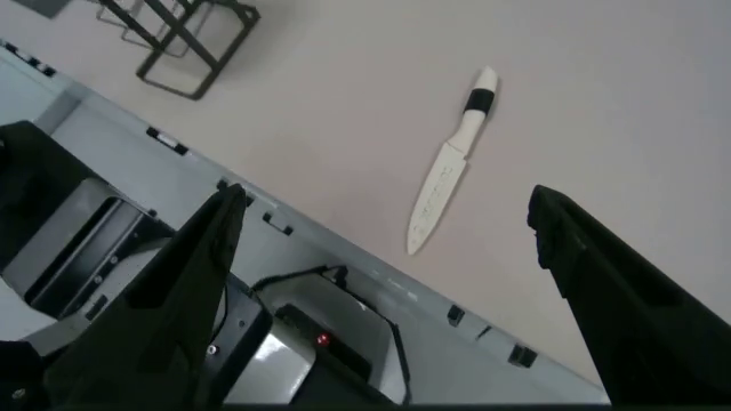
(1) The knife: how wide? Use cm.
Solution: 2.5 cm.
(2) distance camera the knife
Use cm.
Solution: 32.4 cm.
